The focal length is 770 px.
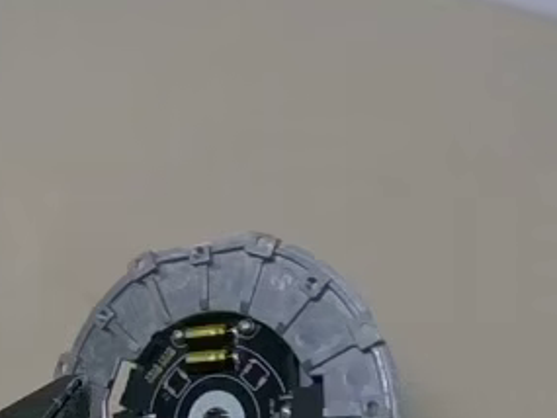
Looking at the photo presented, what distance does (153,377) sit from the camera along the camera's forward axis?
160 millimetres

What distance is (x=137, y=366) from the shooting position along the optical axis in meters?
0.16

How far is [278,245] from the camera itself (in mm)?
162

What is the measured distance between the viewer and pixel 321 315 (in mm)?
157

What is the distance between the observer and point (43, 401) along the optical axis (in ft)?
0.30

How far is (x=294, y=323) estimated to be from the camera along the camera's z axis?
158mm

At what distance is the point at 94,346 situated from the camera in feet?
0.54

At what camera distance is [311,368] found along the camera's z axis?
15.5cm
